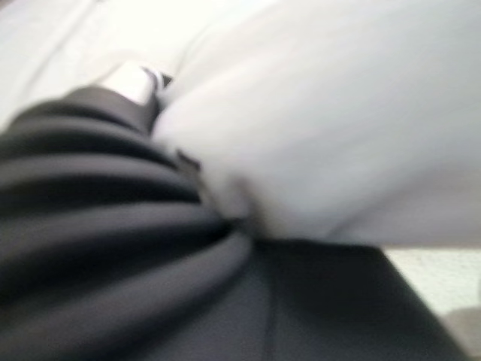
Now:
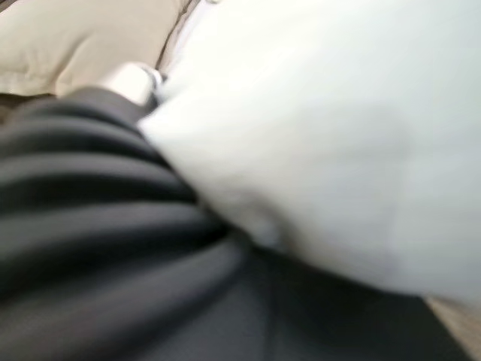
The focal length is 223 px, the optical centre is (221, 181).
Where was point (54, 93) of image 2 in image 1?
out of view
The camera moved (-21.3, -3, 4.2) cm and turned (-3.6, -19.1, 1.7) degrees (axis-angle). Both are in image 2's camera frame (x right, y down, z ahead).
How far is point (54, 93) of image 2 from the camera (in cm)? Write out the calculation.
Same point in image 1: out of view, so can't triangulate
Depth by eye ~ 44.2 cm
